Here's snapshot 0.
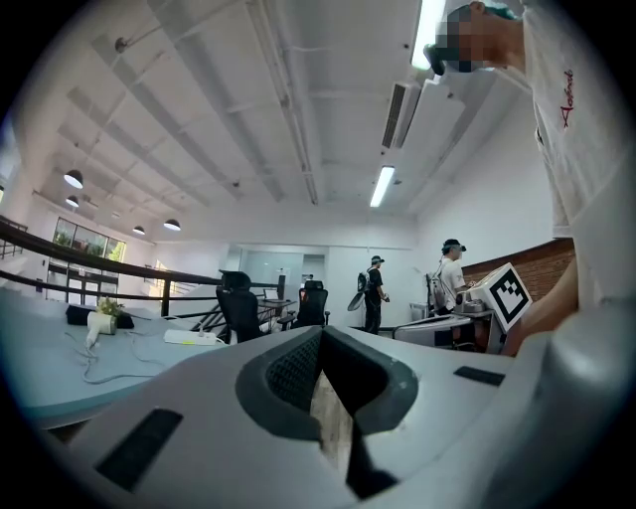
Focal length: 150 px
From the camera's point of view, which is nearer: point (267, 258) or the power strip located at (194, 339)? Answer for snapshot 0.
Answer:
The power strip located at (194, 339).
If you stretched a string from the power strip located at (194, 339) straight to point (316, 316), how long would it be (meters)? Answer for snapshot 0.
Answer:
Estimated: 2.18 metres.
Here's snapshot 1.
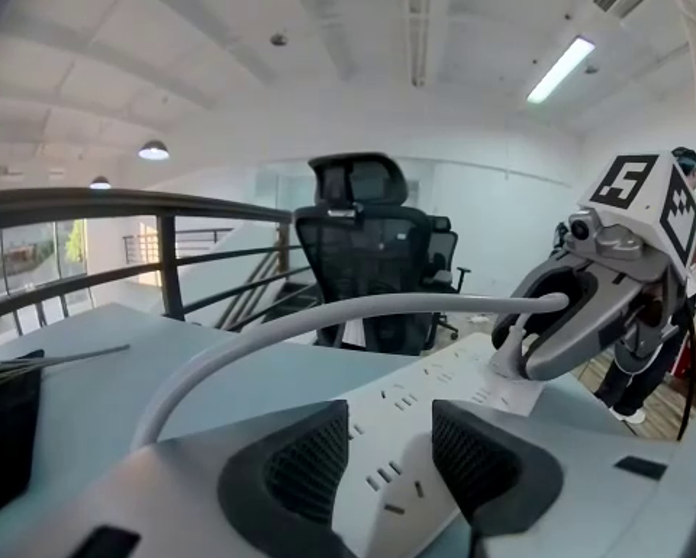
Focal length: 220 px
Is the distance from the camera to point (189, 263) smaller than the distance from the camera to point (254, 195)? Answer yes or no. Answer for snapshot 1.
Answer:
yes
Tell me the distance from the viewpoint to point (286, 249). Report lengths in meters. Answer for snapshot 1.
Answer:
About 1.56 metres from the camera.
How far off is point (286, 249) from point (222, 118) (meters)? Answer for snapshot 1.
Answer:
Best guess: 4.34 metres.
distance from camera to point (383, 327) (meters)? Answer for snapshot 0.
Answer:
Its depth is about 3.40 metres.
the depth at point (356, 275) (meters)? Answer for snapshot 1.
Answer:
Its depth is about 0.82 metres.
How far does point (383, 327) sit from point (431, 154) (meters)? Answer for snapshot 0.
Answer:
My estimate is 3.93 metres.
